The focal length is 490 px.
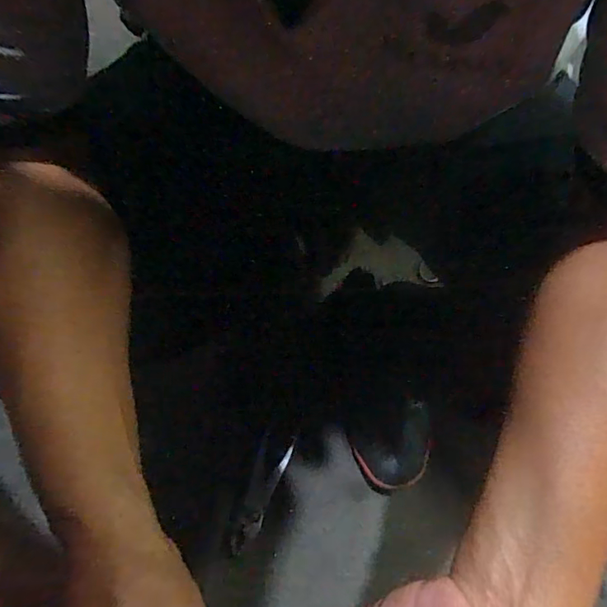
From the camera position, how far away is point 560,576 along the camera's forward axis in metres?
0.219

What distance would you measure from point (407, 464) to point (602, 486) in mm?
379

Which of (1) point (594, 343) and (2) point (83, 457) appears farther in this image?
(1) point (594, 343)

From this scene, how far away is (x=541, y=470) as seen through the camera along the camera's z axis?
9.19 inches

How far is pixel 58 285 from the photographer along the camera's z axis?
250 millimetres

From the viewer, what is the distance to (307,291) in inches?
25.43

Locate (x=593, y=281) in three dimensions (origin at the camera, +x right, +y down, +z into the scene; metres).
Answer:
(0.141, -0.011, 0.236)

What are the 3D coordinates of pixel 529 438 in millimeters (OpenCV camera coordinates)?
(112, 67, 242)

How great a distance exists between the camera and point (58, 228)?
0.846ft

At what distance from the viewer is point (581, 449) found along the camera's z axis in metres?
0.227

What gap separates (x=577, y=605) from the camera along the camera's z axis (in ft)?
0.706

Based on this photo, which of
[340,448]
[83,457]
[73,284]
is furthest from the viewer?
[340,448]

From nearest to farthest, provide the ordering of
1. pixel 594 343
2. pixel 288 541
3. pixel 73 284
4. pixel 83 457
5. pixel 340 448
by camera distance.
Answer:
pixel 83 457
pixel 594 343
pixel 73 284
pixel 288 541
pixel 340 448

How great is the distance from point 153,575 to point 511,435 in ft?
0.590

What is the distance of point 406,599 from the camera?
9.47 inches

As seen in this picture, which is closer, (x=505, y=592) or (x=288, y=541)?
(x=505, y=592)

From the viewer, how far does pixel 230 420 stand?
23.17 inches

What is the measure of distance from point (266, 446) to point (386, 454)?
14.6 centimetres

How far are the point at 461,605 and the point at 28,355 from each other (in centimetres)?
23.2

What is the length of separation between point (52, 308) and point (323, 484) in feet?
1.438

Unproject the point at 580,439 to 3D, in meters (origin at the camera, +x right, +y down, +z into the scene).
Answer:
(0.129, 0.063, 0.227)

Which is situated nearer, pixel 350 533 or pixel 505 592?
pixel 505 592

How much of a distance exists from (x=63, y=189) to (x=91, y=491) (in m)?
0.162
